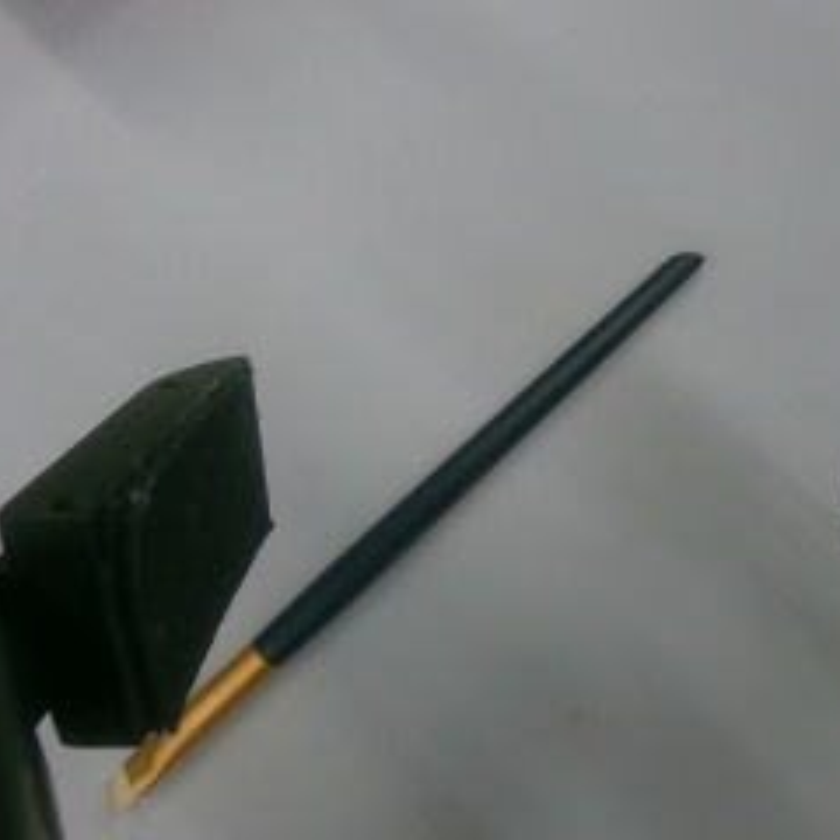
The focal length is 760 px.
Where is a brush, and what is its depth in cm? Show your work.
Pixel: (467, 474)
Opposite edges: (109, 796), (698, 256)
Size in pixels = sqrt((698 - 109)^2 + (796 - 256)^2) = 799 px
Actual size: about 15.5 cm
Distance = focal length * actual size / size in pixels = 760 * 15.5 / 799 = 14.7 cm
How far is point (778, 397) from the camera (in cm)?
14.1
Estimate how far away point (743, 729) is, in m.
0.14
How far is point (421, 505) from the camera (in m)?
0.14
